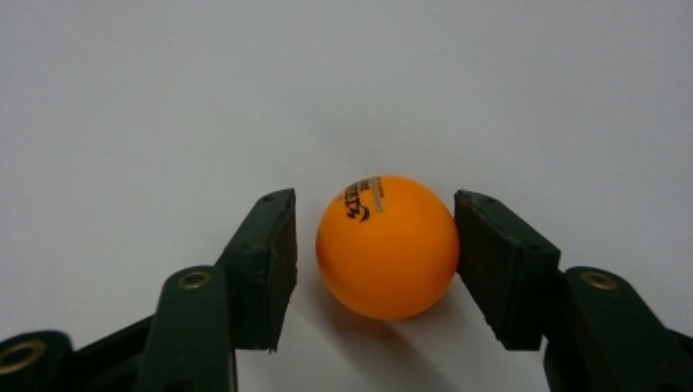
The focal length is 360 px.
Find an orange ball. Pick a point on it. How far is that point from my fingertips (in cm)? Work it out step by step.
Where the fingertips would meet: pixel (374, 216), depth ≈ 11.2 cm
Orange ball: pixel (386, 247), depth ≈ 7.5 cm
Ahead = object depth − fingertip depth = 7.5 − 11.2 = -3.7 cm
Right of the fingertips ≈ 0.0 cm
Down from the fingertips ≈ 0.4 cm
Total distance = √(ahead² + right² + down²) = √((-3.7)² + 0.0² + 0.4²) = 3.7 cm
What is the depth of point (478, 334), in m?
0.111
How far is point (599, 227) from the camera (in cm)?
12.7
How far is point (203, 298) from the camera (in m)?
0.061
